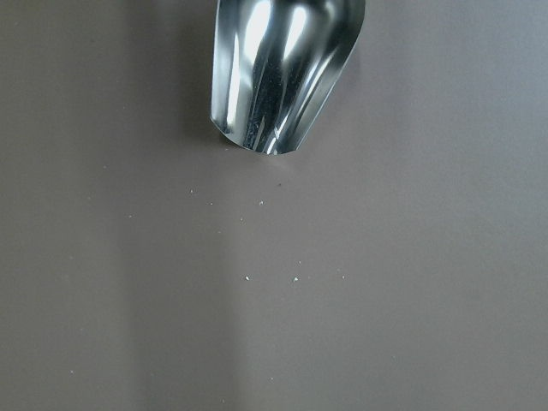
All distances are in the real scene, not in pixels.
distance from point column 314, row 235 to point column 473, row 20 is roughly 0.198 m
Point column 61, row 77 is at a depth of 0.308 m.
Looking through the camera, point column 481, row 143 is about 0.300 m away.
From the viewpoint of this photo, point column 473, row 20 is 0.290 m away.
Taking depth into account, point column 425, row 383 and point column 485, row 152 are 0.191 m apart.
